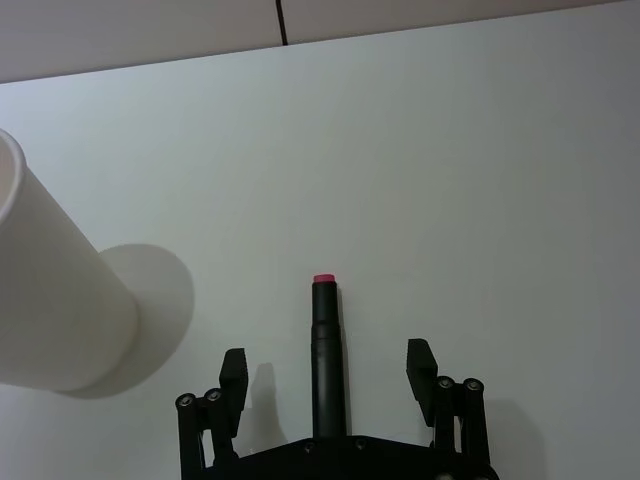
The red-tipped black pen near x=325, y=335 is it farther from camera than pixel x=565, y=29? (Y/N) N
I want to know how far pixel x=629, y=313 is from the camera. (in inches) 8.6 in
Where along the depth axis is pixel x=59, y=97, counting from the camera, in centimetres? 36.3 cm
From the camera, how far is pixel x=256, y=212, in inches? 10.8 in
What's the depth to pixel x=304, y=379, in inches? 8.6 in
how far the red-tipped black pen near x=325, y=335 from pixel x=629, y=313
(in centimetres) 17.1 cm
